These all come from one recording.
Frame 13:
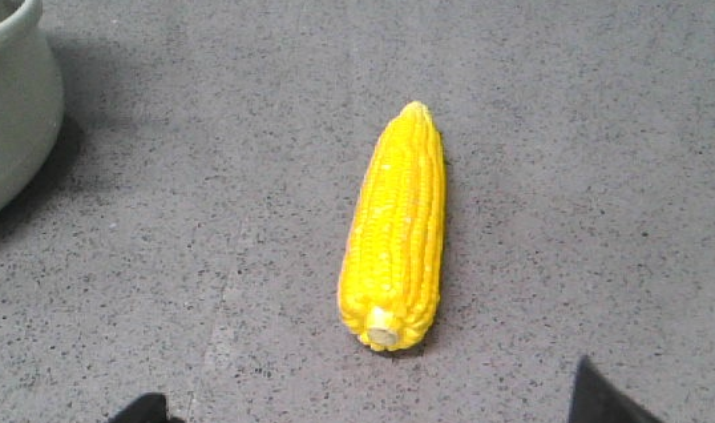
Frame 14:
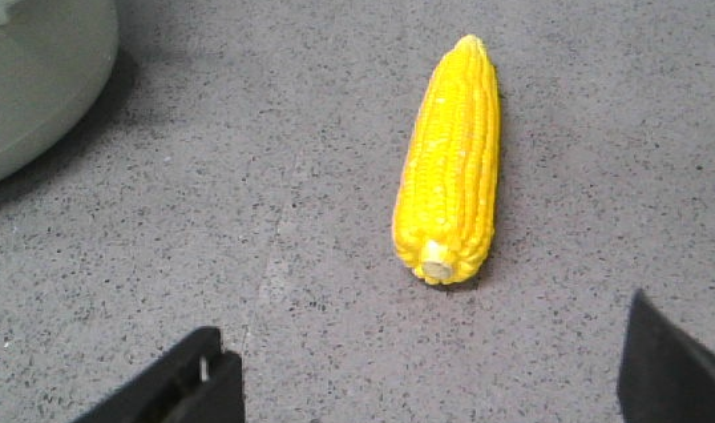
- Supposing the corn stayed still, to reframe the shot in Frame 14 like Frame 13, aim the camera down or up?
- Up
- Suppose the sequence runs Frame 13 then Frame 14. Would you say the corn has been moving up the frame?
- Yes
